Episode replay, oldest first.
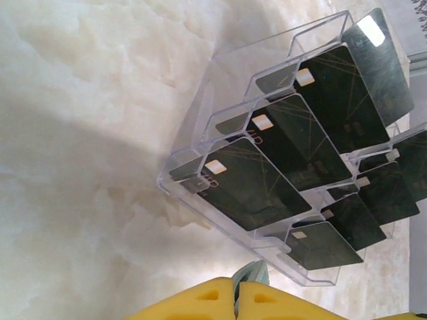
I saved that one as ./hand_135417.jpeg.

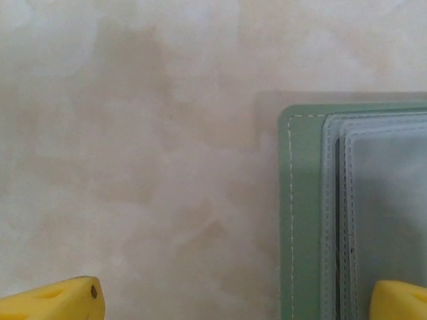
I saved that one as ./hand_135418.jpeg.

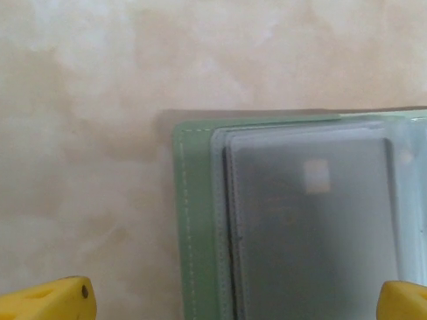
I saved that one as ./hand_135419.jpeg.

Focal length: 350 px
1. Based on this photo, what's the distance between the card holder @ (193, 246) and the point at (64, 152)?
Around 0.054 m.
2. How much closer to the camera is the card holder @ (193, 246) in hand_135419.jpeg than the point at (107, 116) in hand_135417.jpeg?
0.062 m.
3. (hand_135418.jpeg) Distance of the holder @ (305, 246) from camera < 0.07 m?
No.
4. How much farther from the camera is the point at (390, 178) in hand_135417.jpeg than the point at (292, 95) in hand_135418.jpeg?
0.147 m.
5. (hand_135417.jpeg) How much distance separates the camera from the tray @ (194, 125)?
Around 0.210 m.
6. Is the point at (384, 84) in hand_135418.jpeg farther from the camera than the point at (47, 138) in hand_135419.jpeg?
No.
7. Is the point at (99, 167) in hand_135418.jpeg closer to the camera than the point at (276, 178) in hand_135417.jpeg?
Yes.
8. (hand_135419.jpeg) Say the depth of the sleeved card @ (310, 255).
Around 0.116 m.
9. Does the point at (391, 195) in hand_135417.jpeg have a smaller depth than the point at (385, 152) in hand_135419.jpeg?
No.
